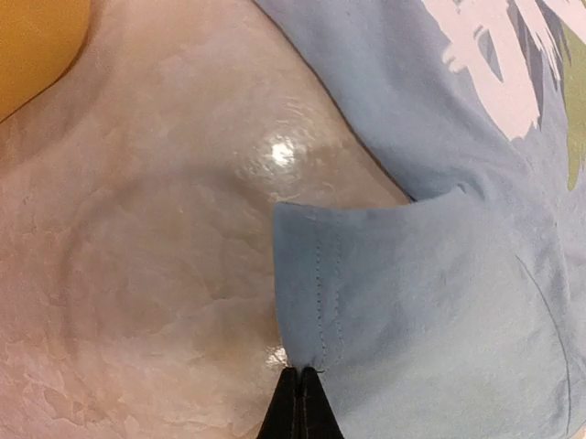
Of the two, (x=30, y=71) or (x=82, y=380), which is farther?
(x=82, y=380)

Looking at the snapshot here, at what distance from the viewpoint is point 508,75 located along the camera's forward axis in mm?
127

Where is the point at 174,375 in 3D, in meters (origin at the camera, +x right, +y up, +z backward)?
(-0.061, -0.079, -0.144)

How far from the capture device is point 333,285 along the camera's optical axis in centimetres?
13.4

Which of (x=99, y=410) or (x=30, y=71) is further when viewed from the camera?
(x=99, y=410)

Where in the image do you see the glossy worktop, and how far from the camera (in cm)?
(156, 255), 14.1 cm

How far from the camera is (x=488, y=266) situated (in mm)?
133

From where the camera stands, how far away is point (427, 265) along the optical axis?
133 millimetres

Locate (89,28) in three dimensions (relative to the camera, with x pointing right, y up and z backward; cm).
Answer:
(-11.8, 11.0, -13.7)

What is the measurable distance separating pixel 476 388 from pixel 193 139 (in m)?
0.190

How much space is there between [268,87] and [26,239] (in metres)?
0.164

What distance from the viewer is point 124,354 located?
0.145 meters

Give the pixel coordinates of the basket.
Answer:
(37, 36)

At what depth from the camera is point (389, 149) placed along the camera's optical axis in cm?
13.2

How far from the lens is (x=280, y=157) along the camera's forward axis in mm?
136

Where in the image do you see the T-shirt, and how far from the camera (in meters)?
[439, 302], 0.133 meters

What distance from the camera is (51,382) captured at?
15.0 cm

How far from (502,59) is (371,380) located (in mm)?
172

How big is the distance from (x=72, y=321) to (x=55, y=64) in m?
0.140
